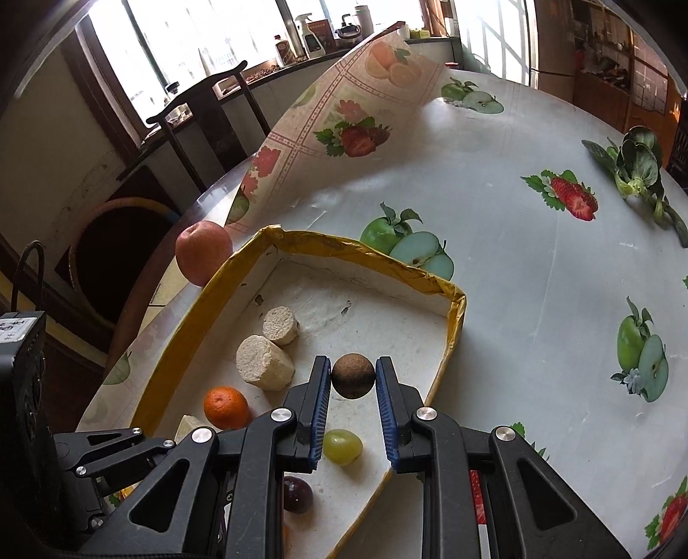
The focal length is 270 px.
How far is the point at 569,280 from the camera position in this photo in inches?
6.39

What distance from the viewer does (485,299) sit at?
0.605 ft

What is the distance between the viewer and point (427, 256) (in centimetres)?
21.3

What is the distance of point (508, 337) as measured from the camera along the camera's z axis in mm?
168

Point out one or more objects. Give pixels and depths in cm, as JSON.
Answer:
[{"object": "dark grape", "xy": [298, 495], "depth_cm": 12.9}, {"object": "fruit-print tablecloth", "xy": [516, 258], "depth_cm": 18.5}, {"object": "small brown round fruit", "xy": [353, 375], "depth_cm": 11.5}, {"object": "dark chair", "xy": [202, 108], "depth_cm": 72.5}]

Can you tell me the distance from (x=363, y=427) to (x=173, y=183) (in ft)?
3.996

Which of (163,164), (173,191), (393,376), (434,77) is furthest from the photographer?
(173,191)

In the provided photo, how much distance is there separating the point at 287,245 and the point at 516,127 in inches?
11.93

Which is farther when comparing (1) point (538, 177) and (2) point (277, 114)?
(2) point (277, 114)

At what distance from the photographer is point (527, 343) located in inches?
6.34

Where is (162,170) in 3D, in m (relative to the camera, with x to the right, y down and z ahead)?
(-0.802, -0.534, 0.825)

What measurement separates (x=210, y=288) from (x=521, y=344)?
0.823 ft

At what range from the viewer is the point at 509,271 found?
0.184 meters

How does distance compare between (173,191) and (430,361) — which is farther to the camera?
(173,191)

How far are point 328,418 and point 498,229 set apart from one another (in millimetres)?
205

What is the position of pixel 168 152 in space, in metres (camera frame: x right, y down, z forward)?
(-0.755, -0.593, 0.783)

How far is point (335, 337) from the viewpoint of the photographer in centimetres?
20.5

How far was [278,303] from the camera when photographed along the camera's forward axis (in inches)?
9.13
